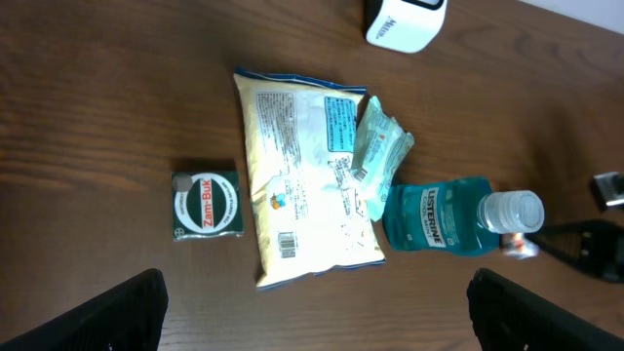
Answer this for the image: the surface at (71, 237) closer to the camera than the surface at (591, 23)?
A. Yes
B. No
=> A
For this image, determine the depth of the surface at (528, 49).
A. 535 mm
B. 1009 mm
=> A
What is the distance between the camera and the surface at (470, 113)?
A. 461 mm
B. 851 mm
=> A
